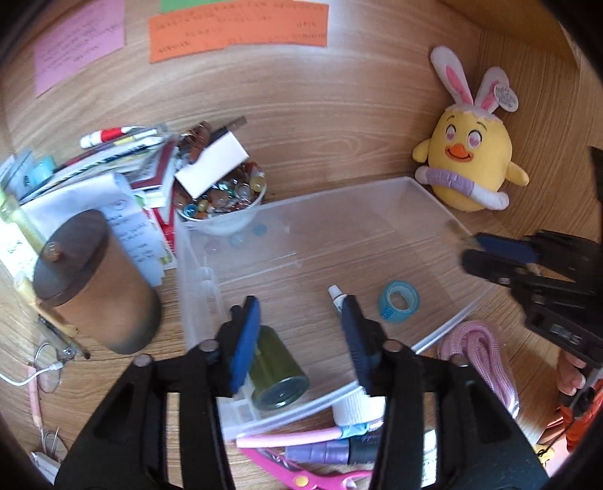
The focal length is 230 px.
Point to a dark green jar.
(278, 372)
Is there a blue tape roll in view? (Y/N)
Y.
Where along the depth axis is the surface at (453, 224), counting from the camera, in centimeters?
20.1
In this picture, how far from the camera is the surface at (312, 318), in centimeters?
20.8
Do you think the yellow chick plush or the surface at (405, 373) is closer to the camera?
surface at (405, 373)
